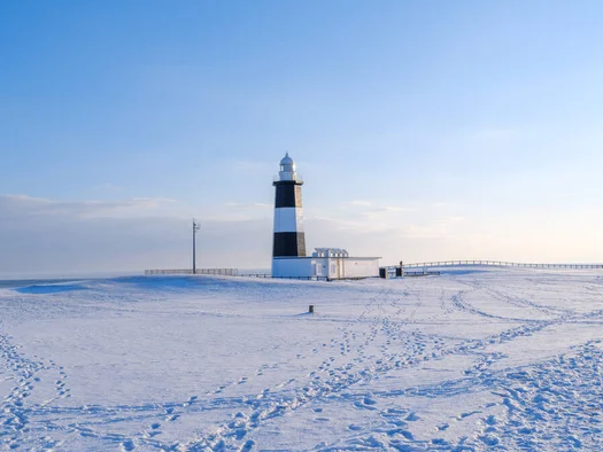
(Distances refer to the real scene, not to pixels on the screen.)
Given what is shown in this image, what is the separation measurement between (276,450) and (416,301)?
28459 millimetres

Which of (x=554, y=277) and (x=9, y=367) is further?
(x=554, y=277)

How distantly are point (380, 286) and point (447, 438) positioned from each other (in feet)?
130

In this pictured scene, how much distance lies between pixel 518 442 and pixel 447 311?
21.4 meters

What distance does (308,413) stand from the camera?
10319 mm

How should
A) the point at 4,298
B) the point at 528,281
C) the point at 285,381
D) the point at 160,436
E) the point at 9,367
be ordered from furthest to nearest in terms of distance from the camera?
1. the point at 528,281
2. the point at 4,298
3. the point at 9,367
4. the point at 285,381
5. the point at 160,436

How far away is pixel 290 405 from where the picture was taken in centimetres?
1088

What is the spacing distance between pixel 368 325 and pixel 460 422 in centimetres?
1427

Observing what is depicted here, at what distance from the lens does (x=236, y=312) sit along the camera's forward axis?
30.0 m

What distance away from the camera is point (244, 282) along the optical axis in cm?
4640

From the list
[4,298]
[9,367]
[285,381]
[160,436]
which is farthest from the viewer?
[4,298]

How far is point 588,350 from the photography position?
53.0ft

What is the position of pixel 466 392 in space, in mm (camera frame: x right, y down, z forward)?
(3094, 3131, 11573)

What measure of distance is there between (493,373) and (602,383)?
7.18 ft

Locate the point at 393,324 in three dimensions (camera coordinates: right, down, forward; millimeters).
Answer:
(3588, 3845, 24073)

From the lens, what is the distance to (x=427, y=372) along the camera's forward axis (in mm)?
13652

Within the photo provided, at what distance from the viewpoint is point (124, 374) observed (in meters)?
14.2

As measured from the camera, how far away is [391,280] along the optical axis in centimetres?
5675

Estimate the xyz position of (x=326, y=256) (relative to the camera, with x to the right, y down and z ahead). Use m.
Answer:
(2.30, 2.79, 56.01)

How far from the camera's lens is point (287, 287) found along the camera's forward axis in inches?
1736

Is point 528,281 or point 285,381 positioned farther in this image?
point 528,281

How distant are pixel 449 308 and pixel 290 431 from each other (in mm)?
23382

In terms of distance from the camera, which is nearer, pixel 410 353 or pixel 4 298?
pixel 410 353
